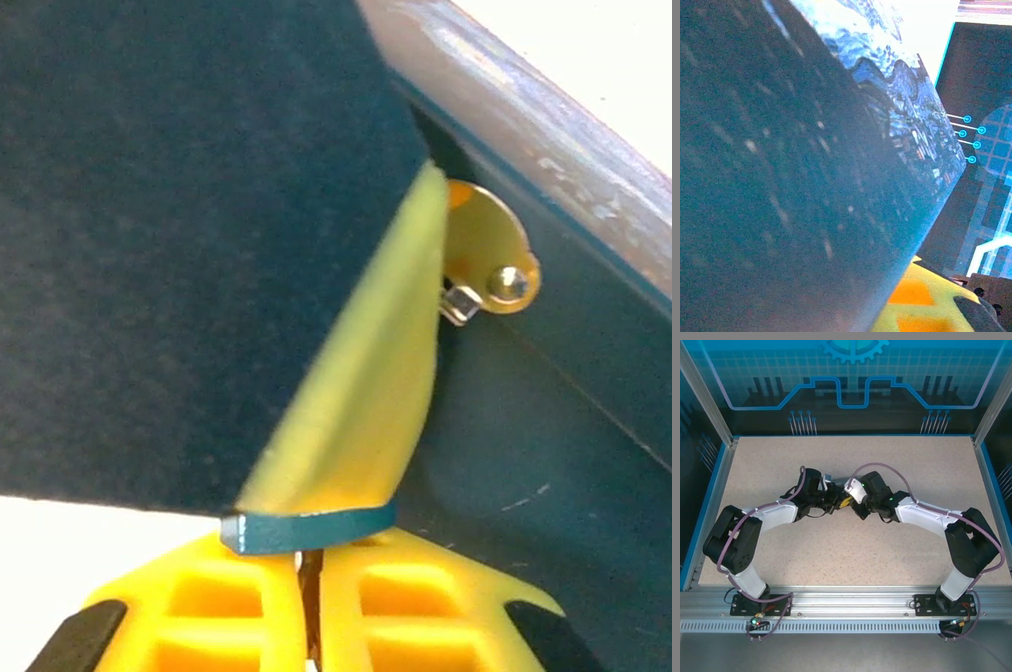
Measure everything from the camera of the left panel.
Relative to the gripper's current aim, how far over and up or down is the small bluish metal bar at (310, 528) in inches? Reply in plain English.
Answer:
The offset is 0.0 inches left and 0.9 inches up.
